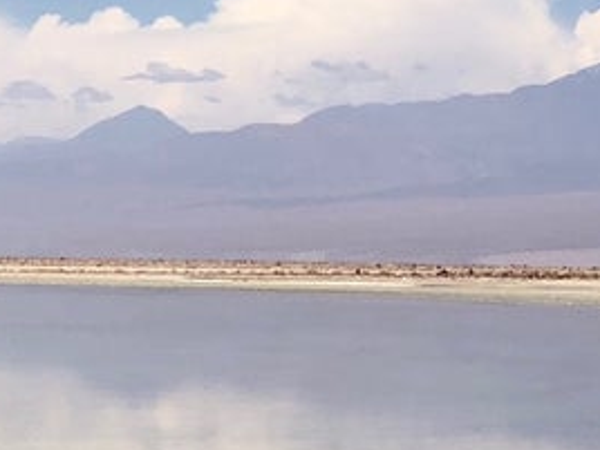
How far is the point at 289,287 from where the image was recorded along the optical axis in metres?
74.1

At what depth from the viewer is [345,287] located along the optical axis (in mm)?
73957

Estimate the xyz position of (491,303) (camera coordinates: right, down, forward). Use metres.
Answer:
(5.62, 2.31, 62.73)

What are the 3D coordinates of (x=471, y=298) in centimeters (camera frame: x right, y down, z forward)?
(527, 228, 6571)

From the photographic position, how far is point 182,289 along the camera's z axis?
73199 mm

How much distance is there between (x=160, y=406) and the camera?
30.8 meters

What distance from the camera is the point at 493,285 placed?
74.2 metres

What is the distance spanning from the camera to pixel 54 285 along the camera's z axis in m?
75.7

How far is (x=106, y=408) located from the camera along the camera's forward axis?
30436 mm

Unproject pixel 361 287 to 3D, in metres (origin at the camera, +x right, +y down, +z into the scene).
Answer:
(2.14, 2.19, 74.11)

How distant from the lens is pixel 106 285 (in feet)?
250

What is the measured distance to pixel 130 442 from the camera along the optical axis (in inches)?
1046
